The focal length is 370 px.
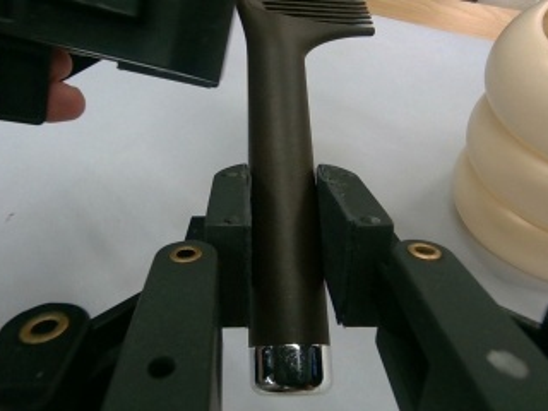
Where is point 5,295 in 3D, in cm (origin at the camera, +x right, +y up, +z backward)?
(-16.4, -5.5, -21.8)

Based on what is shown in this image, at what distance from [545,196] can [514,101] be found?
0.04m

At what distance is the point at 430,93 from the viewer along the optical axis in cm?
28.5

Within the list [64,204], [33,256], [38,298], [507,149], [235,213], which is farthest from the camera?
[64,204]

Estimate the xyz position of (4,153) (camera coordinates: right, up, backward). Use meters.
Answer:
(-0.235, 0.046, -0.311)

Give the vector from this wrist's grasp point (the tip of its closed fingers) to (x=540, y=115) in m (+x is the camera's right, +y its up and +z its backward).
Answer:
(0.088, 0.037, -0.019)

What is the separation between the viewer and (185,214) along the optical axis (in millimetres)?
240

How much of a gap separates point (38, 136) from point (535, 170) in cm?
36.0

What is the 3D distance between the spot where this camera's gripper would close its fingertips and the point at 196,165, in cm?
17.1

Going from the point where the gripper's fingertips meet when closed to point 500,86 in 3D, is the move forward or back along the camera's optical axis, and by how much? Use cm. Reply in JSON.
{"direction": "forward", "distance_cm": 3.5}

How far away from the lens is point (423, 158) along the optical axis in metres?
0.24

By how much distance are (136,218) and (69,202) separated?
0.06 meters

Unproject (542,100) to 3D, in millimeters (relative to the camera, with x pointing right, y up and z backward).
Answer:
(91, 36, -130)

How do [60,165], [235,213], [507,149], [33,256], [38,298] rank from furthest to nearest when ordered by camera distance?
[60,165] → [33,256] → [38,298] → [507,149] → [235,213]

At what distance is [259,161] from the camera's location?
0.09 meters

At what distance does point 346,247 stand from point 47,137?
33.2 cm

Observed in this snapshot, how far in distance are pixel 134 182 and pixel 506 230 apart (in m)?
0.23

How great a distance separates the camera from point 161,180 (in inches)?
10.36

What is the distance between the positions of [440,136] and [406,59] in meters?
0.10

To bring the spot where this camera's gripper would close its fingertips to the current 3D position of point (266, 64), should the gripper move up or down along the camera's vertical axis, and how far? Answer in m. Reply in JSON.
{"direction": "up", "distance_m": 0.045}

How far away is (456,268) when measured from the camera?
6.5 centimetres

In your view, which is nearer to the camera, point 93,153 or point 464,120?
point 464,120

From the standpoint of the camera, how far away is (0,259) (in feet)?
0.77

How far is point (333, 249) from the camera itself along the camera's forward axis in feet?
0.26

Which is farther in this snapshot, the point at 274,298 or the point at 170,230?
the point at 170,230

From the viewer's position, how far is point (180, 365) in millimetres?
44

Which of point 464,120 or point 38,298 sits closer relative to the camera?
point 38,298
